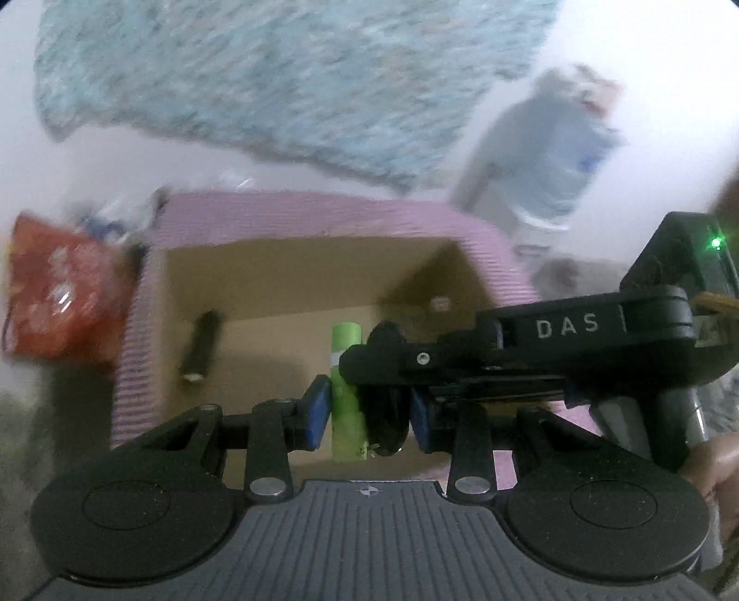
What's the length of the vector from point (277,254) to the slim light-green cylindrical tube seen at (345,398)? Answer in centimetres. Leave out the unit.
20.3
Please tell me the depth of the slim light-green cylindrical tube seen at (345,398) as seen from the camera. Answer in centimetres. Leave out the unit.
14.2
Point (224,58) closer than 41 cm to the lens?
No
